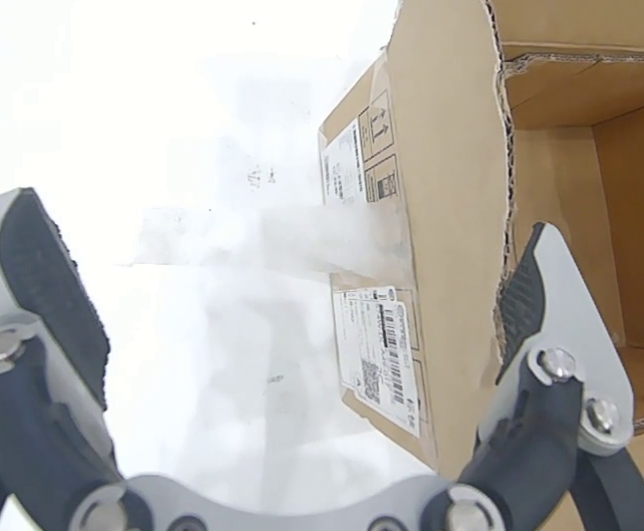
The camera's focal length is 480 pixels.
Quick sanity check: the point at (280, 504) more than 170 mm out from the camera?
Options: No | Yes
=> Yes
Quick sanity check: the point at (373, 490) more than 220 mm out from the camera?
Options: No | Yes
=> Yes
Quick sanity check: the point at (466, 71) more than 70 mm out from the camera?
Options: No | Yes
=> Yes
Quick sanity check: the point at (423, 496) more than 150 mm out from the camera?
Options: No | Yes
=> No
